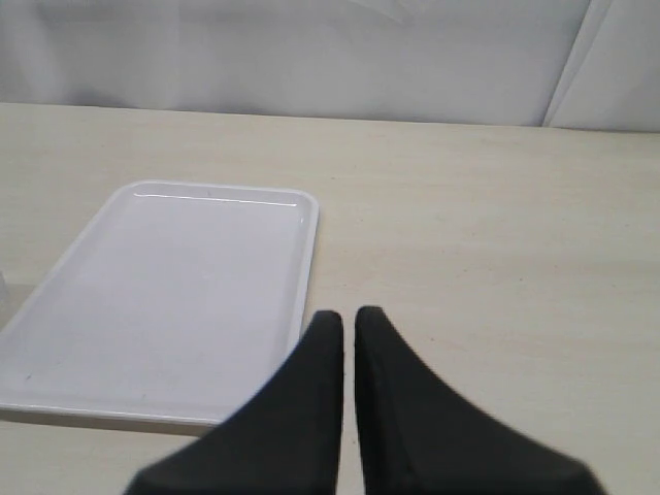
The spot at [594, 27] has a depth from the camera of 60.5cm.
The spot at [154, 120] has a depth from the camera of 64.8cm.
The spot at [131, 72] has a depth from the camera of 65.3cm.
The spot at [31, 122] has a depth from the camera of 62.9cm.
